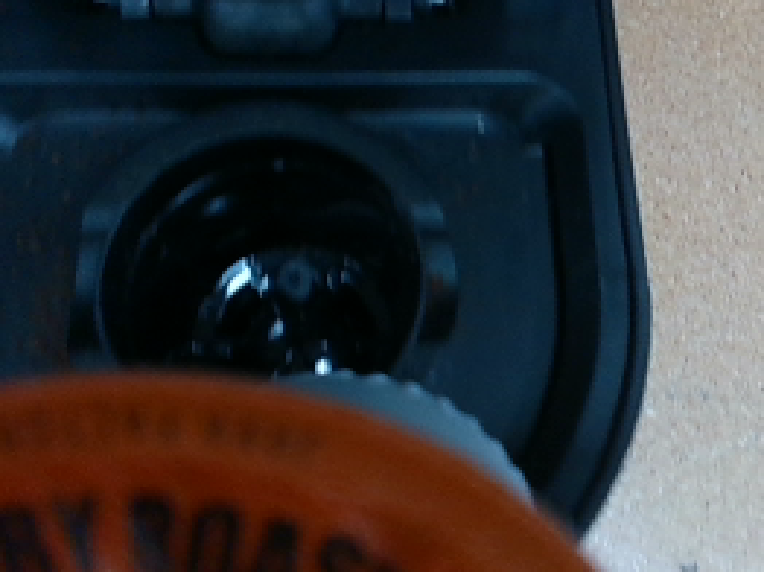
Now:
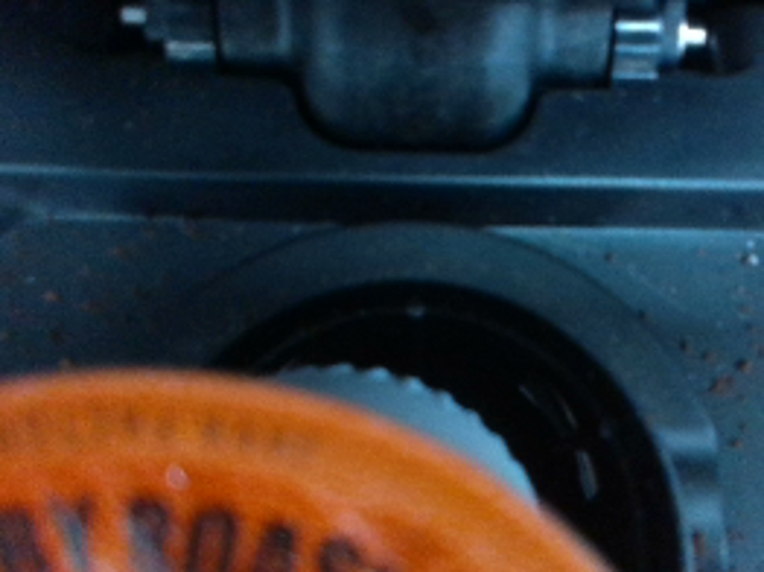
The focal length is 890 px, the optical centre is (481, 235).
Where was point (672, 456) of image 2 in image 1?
[418, 227]
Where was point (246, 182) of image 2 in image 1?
[169, 81]
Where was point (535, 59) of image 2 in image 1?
[337, 7]
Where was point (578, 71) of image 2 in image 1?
[366, 15]
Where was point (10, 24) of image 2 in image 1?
out of view
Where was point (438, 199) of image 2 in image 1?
[285, 91]
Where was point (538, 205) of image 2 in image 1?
[346, 94]
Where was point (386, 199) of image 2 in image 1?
[254, 92]
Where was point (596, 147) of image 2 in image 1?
[376, 57]
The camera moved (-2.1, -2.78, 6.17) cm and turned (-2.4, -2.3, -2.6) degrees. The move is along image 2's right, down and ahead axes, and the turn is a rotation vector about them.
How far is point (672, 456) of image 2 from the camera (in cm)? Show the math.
In image 1: (418, 227)
Lens distortion: small
Corrected for the turn = (418, 227) rotated by (2.4, 2.3, 2.6) degrees = (455, 188)
Parallax in y = 188 - 456 = -268 px
Pixels from centre = 188 - 235 = -47 px
Depth = (focal length · move down - pixels from centre · move ahead) / parallax = (890 · (-2.78) - (-47) · 6.17) / (-268) = (-2474.2 - (-289.99)) / (-268) = -2184.21 / (-268) = 8.2 cm
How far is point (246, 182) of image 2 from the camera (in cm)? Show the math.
In image 1: (169, 81)
Lens distortion: small
Corrected for the turn = (169, 81) rotated by (2.4, 2.3, 2.6) degrees = (214, 31)
Parallax in y = 31 - 182 = -151 px
Pixels from centre = 31 - 235 = -204 px
Depth = (focal length · move down - pixels from centre · move ahead) / parallax = (890 · (-2.78) - (-204) · 6.17) / (-151) = (-2474.2 - (-1258.68)) / (-151) = -1215.52 / (-151) = 8.0 cm
